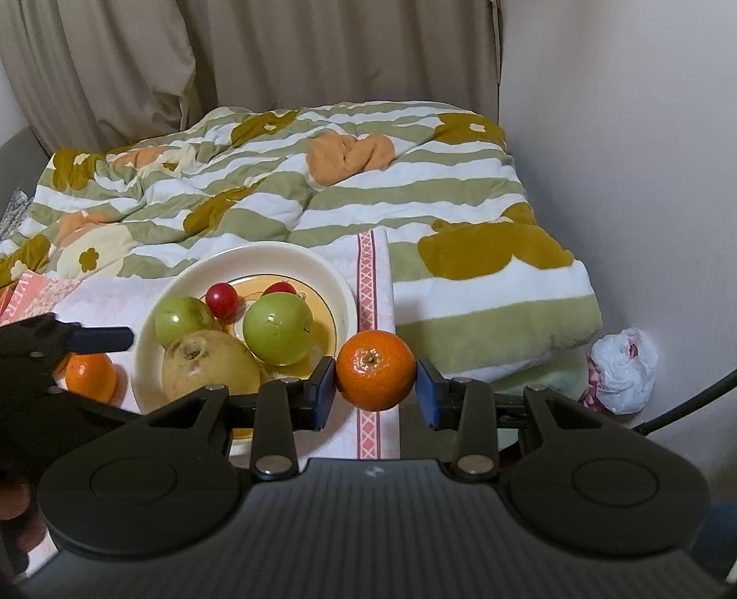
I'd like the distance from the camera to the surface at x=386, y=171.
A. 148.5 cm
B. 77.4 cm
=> B. 77.4 cm
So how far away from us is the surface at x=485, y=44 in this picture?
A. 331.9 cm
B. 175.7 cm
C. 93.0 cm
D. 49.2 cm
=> C. 93.0 cm
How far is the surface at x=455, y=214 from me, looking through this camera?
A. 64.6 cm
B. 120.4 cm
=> A. 64.6 cm
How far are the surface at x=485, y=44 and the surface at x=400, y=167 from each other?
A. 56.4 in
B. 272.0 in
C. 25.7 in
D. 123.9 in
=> C. 25.7 in
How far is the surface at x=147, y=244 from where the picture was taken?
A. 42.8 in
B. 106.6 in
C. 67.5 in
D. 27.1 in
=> D. 27.1 in
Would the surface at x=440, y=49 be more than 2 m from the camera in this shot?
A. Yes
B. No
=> B. No
